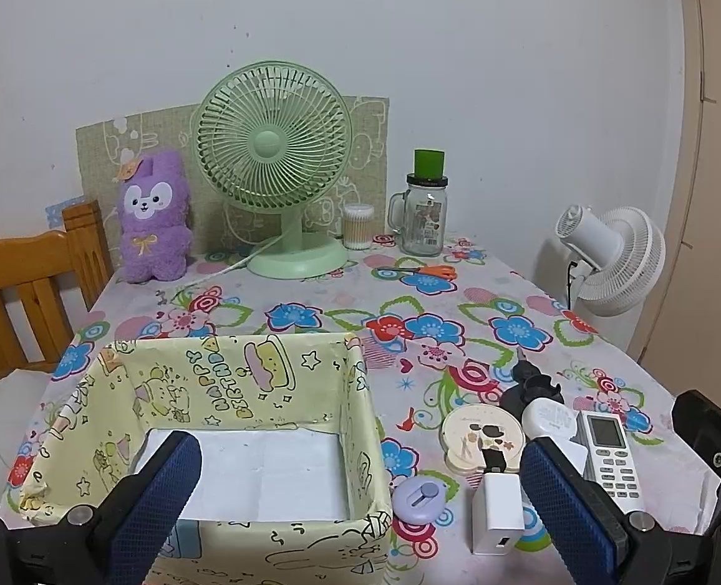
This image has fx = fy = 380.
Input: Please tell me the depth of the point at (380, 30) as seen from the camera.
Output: 60.3 cm, roughly.
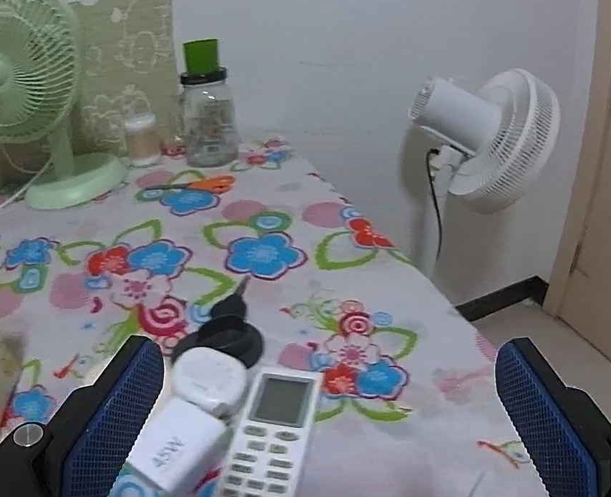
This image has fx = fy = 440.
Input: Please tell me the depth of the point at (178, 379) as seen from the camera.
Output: 27.6 cm, roughly.
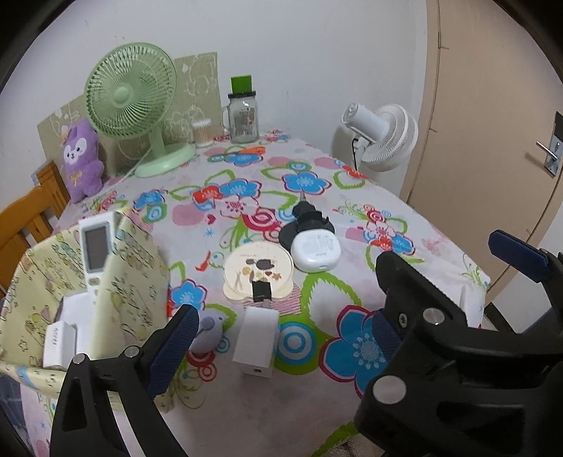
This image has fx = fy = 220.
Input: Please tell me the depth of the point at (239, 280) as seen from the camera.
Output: 20.7 cm, roughly.
